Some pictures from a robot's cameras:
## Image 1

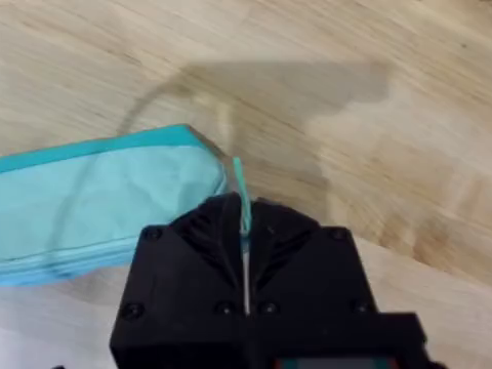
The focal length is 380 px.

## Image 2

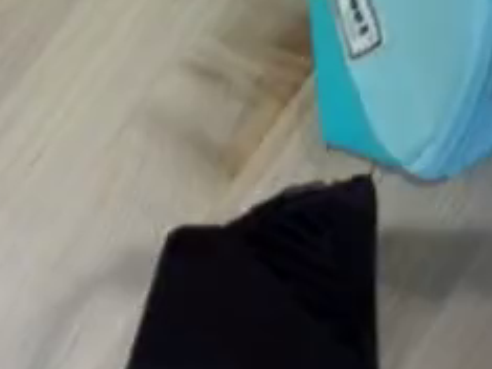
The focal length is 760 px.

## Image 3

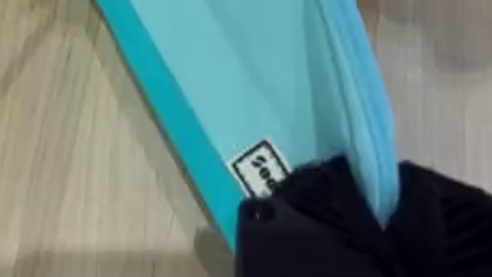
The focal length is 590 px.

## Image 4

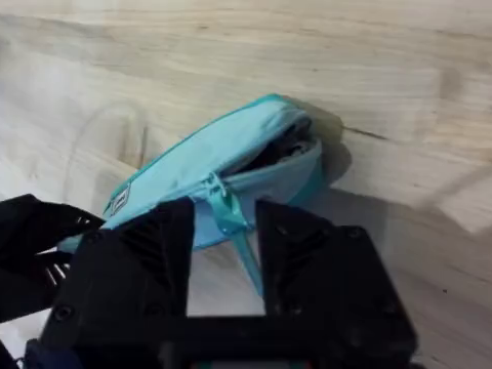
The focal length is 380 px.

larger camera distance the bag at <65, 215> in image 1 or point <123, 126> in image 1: point <123, 126> in image 1
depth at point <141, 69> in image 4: 37.8 cm
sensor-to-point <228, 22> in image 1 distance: 28.1 cm
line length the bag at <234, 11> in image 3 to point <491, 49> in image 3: 16.3 cm
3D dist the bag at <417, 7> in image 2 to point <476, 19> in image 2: 2.5 cm
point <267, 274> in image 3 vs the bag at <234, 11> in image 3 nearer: point <267, 274> in image 3
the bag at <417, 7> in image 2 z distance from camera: 22.8 cm
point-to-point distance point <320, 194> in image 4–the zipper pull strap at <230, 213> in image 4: 8.4 cm
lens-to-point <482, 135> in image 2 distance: 24.0 cm
